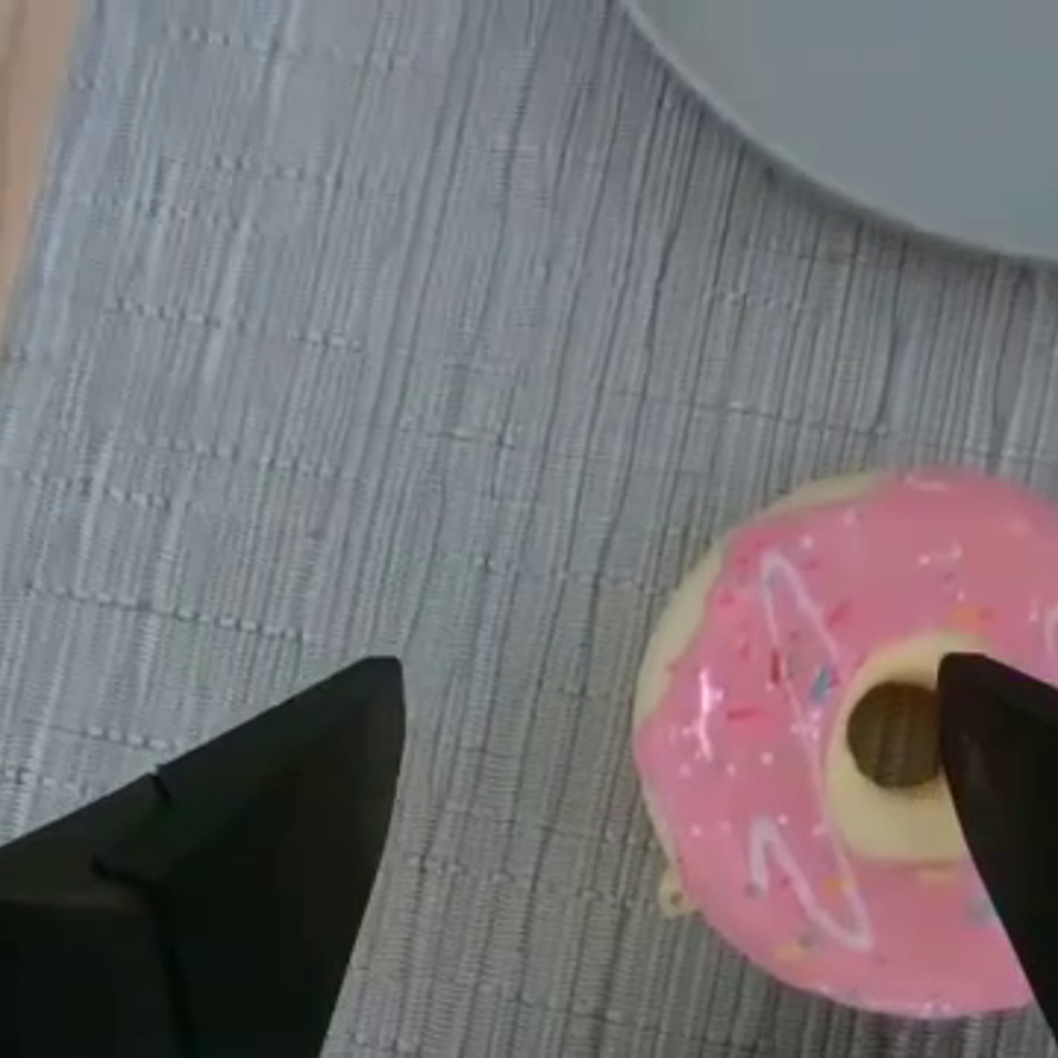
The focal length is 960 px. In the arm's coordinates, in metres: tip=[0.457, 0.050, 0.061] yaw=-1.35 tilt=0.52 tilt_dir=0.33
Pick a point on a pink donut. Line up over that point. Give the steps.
Pink donut: pixel (821, 771)
Going straight down, the gripper lands at: (675, 706)
Offset right in the picture ≈ 0.020 m
Offset up in the picture ≈ -0.010 m
Picture right, in the arm's axes = (cos(yaw), sin(yaw)) = (cos(-1.35), sin(-1.35)) = (0.219, -0.976)
Picture up, in the arm's axes = (-sin(yaw), cos(yaw)) = (0.976, 0.219)
Move = offset right × picture right + offset up × picture up = 0.020 × (0.219, -0.976) + (-0.010) × (0.976, 0.219) = (-0.005, -0.022) m
Goal = tip + move = (0.457, 0.050) + (-0.005, -0.022) = (0.452, 0.028) m
Length of the move = √((-0.005)² + (-0.022)²) = 0.023 m
Already lined up (within 0.02 m)? 0.023 ≥ 0.02, so no
